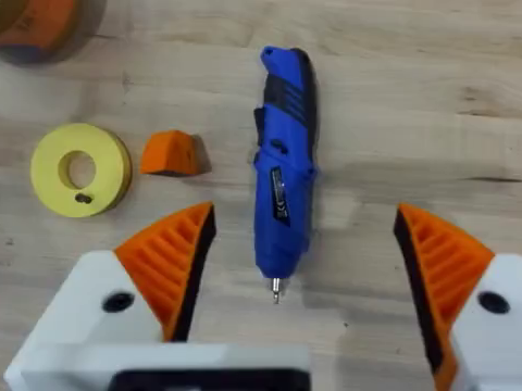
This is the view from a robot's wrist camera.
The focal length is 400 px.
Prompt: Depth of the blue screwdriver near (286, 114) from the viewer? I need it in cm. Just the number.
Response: 34.4

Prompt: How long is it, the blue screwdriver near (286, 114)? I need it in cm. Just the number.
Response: 22.5

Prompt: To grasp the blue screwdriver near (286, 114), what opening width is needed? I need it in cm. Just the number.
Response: 5.1

